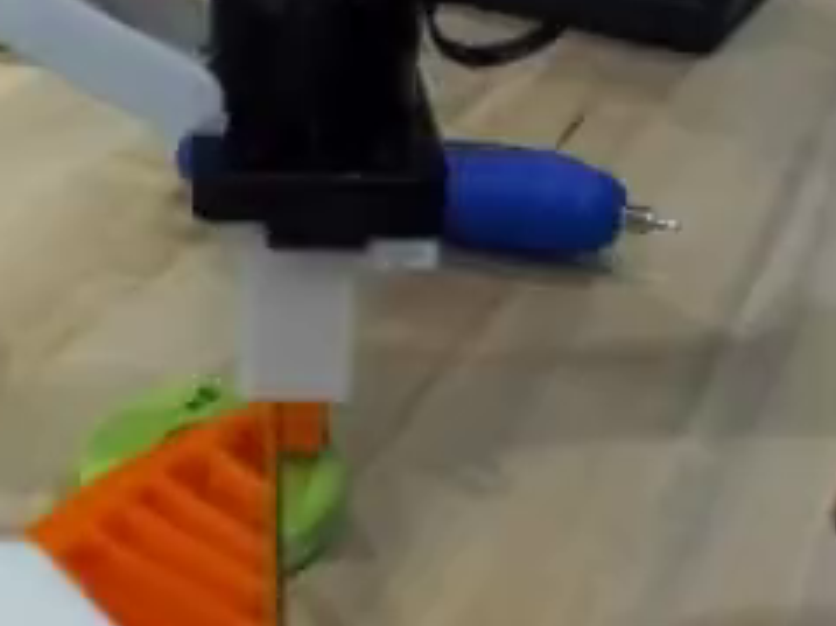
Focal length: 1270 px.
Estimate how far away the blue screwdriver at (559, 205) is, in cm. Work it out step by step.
Physical span ~ 4.5 cm
Opposite edges: (553, 258), (565, 154)
Apparent span = sqrt((565 - 553)**2 + (258 - 154)**2) = 105 px
Distance = focal length * physical span / apparent span = 1270 * 4.5 / 105 = 54.4 cm
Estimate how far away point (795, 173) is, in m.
0.653
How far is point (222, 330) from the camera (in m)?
0.523
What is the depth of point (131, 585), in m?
0.152
